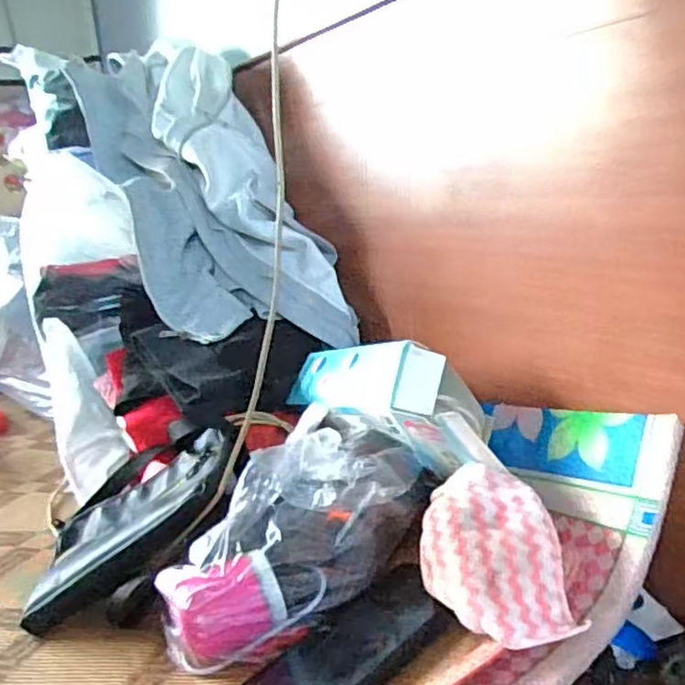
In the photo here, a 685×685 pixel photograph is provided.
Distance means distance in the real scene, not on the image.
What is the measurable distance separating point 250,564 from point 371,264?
396mm

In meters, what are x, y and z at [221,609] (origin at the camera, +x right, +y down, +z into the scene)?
(-0.083, 0.183, 0.453)

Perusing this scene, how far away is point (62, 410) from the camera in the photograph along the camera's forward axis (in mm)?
811

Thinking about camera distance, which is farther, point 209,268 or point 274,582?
point 209,268

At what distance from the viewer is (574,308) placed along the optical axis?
1.700 feet

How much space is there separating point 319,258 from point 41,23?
133.4 cm

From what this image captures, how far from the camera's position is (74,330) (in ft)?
2.705

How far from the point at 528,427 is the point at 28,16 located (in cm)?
167.8

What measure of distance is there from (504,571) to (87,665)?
308 millimetres

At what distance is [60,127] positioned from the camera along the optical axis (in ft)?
3.047

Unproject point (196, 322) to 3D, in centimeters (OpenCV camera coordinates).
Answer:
(-17.1, -2.3, 77.6)

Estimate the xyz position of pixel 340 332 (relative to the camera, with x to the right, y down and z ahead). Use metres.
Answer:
(-0.003, -0.011, 0.761)

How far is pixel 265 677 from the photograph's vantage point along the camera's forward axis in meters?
0.459

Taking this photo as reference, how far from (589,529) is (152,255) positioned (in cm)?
57.4

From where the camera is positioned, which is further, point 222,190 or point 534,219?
point 222,190

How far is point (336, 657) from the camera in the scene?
1.570 feet

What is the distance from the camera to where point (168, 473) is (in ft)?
2.107

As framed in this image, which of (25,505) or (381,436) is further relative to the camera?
(25,505)

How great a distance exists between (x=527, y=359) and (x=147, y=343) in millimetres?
428

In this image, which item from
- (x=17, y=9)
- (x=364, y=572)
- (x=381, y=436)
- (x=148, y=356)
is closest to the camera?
(x=364, y=572)

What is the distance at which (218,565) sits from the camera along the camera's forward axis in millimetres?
471

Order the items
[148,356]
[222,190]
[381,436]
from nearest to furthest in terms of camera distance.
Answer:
1. [381,436]
2. [148,356]
3. [222,190]

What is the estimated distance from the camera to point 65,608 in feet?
1.716
